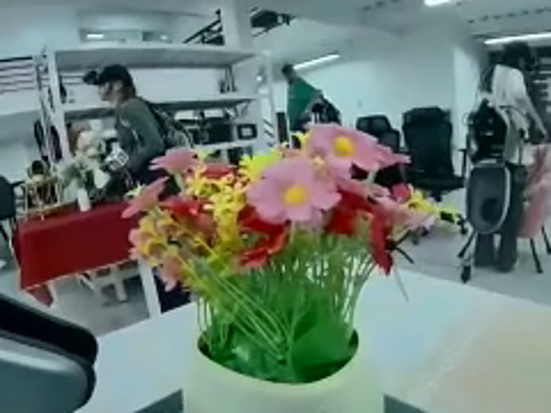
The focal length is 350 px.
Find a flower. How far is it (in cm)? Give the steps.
Pixel: (288, 191)
Edges: (265, 172), (323, 217)
Apparent span = √((323 - 265)² + (217 - 172)²) = 73 px
Physical span ≈ 2.8 cm
Distance = focal length × physical span / apparent span = 350 × 2.8 / 73 = 13.4 cm
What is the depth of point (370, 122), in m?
3.13
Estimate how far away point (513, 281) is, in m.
1.94
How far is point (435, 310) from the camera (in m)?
0.35
